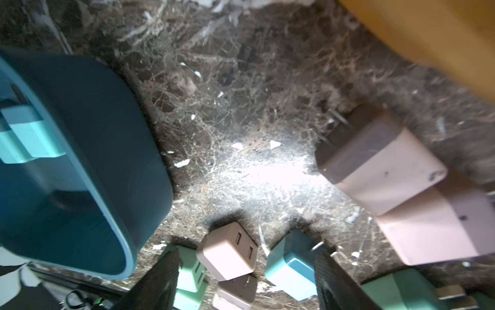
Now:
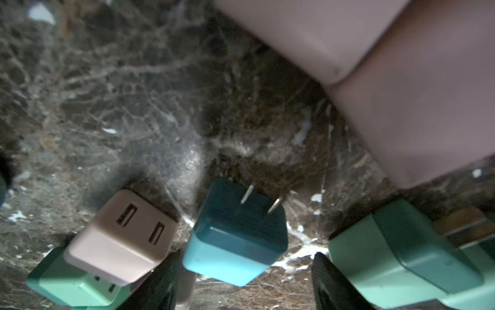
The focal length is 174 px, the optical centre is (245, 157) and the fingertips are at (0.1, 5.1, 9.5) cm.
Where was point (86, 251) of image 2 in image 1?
[214, 254]
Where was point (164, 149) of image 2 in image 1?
[268, 207]
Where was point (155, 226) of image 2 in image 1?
[249, 248]
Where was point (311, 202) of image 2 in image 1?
[351, 256]
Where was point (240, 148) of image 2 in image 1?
[314, 216]
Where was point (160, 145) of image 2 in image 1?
[267, 204]
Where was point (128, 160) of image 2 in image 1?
[244, 207]
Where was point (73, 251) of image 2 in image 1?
[205, 252]
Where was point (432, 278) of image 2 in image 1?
out of view
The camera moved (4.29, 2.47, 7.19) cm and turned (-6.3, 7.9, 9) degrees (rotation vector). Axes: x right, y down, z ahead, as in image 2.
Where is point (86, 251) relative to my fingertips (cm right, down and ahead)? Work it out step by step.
Match in image 1: (214, 254)
Lens distortion: small
With the camera's turn undone = (214, 254) rotated by (6.3, -7.9, -9) degrees = (205, 238)
Shift in x = 205 - 86 = 119 px
Pixels from centre = 205 - 245 = -40 px
Depth = (focal length × move right - pixels from centre × move ahead) / shift = (174 × 4.29 - (-40) × 7.19) / 119 = (746.46 - (-287.6)) / 119 = 1034.06 / 119 = 8.7 cm
Right of the camera ≈ -7.9 cm
Down from the camera ≈ 4.4 cm
From the fingertips = (right, down, depth) - fingertips = (-7.9, 4.4, 8.7) - (0.1, 5.1, 9.5) = (-8.0, -0.7, -0.8) cm
Between the fingers? no
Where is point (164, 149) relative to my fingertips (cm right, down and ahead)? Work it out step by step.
Match in image 1: (268, 207)
Lens distortion: small
With the camera's turn undone = (268, 207) rotated by (6.3, -7.9, -9) degrees = (249, 184)
Shift in x = 249 - 164 = 85 px
Pixels from centre = 249 - 245 = 4 px
Depth = (focal length × move right - pixels from centre × move ahead) / shift = (174 × 4.29 - 4 × 7.19) / 85 = (746.46 - 28.76) / 85 = 717.7 / 85 = 8.4 cm
Right of the camera = (x - centre x) × depth / focal length = (164 - 245) × 8.4 / 174 = -3.9 cm
Down from the camera = (y - centre y) × depth / focal length = (149 - 157) × 8.4 / 174 = -0.4 cm
From the fingertips = (right, down, depth) - fingertips = (-3.9, -0.4, 8.4) - (0.1, 5.1, 9.5) = (-4.0, -5.5, -1.1) cm
Between the fingers? no
